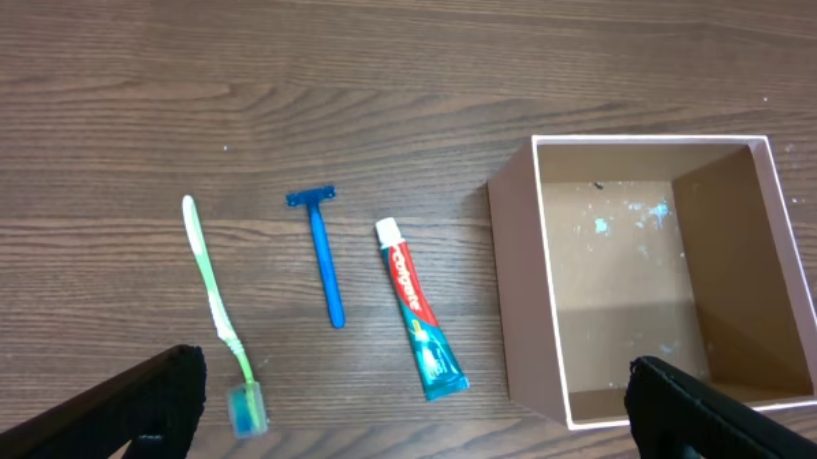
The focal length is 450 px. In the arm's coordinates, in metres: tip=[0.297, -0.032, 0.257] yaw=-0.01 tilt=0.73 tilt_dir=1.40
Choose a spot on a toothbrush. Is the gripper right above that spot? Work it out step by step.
Toothbrush: pixel (250, 422)
Spot straight below the gripper: (362, 343)
Gap right in the picture ≈ -0.077 m
Gap up in the picture ≈ -0.056 m
Picture right, in the arm's axes = (cos(yaw), sin(yaw)) = (cos(-0.01), sin(-0.01)) = (1.000, -0.010)
Picture up, in the arm's axes = (-sin(yaw), cos(yaw)) = (0.010, 1.000)
Move = gap right · picture right + gap up · picture up = -0.077 · (1.000, -0.010) + (-0.056) · (0.010, 1.000) = (-0.078, -0.055) m
Target = tip + move = (0.297, -0.032) + (-0.078, -0.055) = (0.219, -0.087) m
Distance to move = √((-0.078)² + (-0.055)²) = 0.095 m
Lined up (within 0.02 m)? 0.095 ≥ 0.02, so no
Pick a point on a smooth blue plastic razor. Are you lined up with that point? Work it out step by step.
Smooth blue plastic razor: pixel (310, 197)
Spot straight below the gripper: (362, 343)
Gap right in the picture ≈ -0.047 m
Gap up in the picture ≈ 0.115 m
Picture right, in the arm's axes = (cos(yaw), sin(yaw)) = (cos(-0.01), sin(-0.01)) = (1.000, -0.010)
Picture up, in the arm's axes = (-sin(yaw), cos(yaw)) = (0.010, 1.000)
Move = gap right · picture right + gap up · picture up = -0.047 · (1.000, -0.010) + 0.115 · (0.010, 1.000) = (-0.046, 0.115) m
Target = tip + move = (0.297, -0.032) + (-0.046, 0.115) = (0.251, 0.083) m
Distance to move = √((-0.046)² + 0.115²) = 0.124 m
Lined up (within 0.02 m)? 0.124 ≥ 0.02, so no
